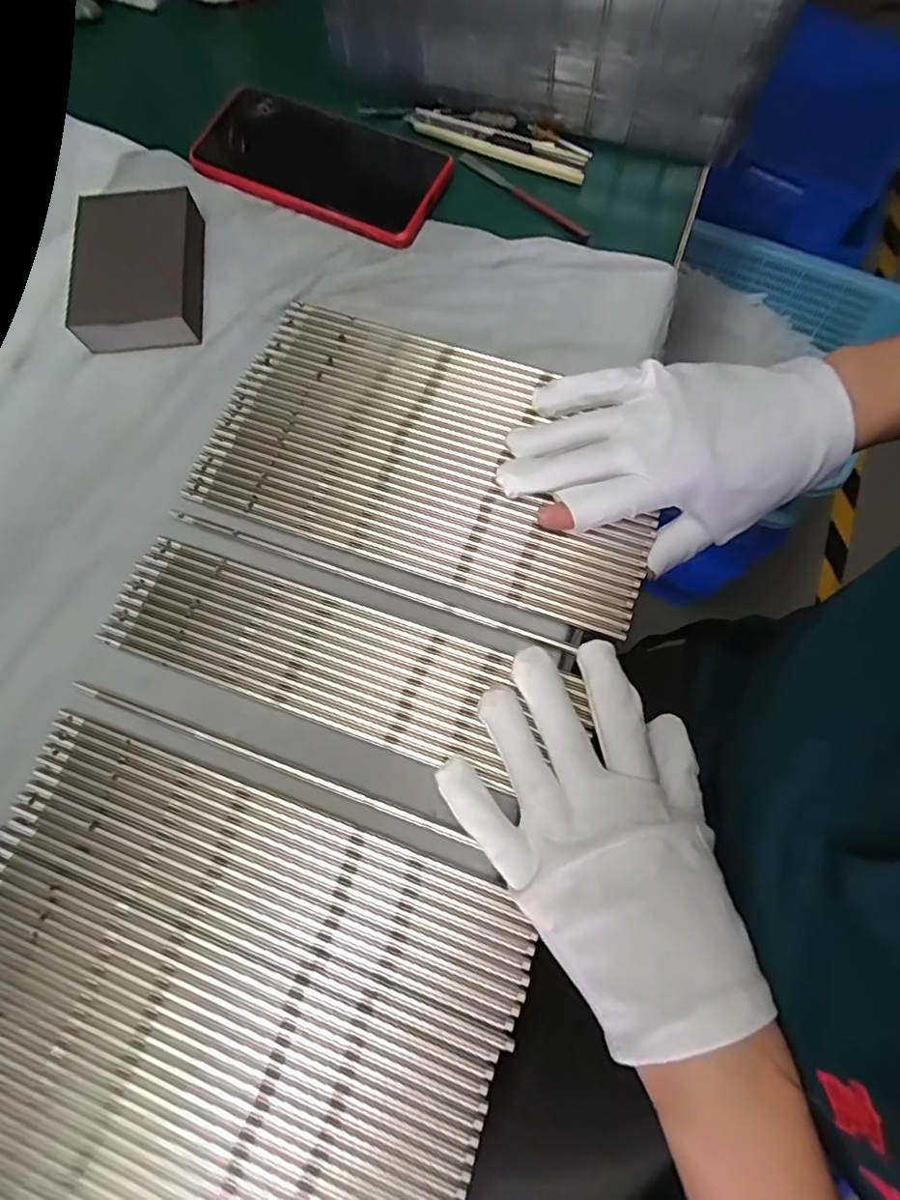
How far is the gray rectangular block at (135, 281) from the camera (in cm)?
34.6
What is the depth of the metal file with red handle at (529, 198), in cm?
37.3
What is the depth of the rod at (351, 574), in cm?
29.8
